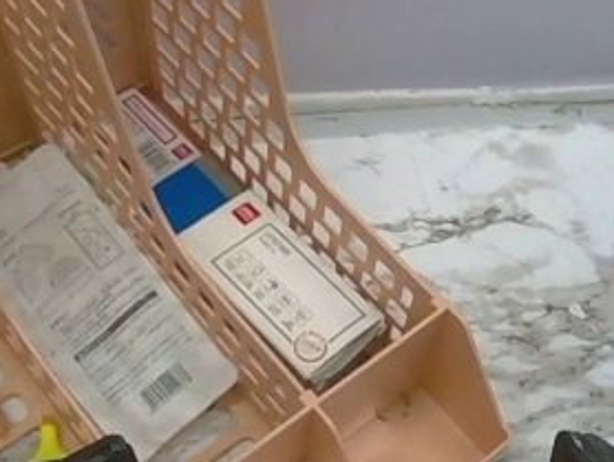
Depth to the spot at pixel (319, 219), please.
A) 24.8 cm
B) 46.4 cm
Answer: B) 46.4 cm
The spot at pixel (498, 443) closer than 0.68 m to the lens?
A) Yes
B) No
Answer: A) Yes
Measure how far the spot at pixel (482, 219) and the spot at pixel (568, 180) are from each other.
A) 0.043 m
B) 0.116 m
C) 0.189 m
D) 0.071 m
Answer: D) 0.071 m
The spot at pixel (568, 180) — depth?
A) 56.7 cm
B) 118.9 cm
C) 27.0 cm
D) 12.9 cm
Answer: A) 56.7 cm
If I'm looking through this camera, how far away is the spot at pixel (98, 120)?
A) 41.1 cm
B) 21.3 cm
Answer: A) 41.1 cm
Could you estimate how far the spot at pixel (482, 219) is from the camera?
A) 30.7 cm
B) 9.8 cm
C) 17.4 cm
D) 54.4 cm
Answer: D) 54.4 cm
